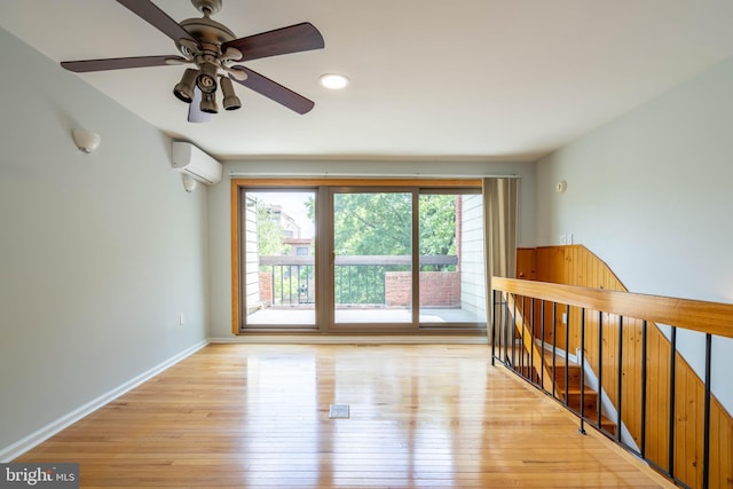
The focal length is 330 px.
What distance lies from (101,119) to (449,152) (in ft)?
10.2

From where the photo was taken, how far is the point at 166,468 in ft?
5.60

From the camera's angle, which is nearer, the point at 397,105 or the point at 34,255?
the point at 34,255

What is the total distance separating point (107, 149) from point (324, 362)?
101 inches

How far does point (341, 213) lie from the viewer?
13.3 ft

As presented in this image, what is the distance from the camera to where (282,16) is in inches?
60.8

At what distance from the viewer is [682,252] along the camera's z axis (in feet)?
7.23

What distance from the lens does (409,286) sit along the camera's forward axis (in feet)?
13.3

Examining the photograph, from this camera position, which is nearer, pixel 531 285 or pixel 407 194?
pixel 531 285

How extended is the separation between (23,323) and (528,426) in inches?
120

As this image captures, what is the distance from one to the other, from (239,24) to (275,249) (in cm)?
284

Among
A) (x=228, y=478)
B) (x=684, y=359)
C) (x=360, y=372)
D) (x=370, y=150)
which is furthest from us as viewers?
(x=370, y=150)

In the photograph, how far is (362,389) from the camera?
2633mm

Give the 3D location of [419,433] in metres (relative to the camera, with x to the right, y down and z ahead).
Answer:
(0.33, 1.17, 2.01)

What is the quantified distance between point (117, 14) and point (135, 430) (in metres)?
2.33

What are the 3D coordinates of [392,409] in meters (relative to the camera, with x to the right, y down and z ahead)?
(0.18, 1.17, 2.31)

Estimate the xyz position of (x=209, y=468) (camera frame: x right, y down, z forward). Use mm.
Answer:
(-825, 1176, 1704)

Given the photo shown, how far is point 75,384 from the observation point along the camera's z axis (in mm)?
2119

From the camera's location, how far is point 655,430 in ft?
8.07

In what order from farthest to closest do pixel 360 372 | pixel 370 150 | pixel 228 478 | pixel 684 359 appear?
1. pixel 370 150
2. pixel 360 372
3. pixel 684 359
4. pixel 228 478

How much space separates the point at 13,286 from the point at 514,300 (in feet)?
11.6

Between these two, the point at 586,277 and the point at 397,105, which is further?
the point at 586,277

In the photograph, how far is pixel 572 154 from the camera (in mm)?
3322
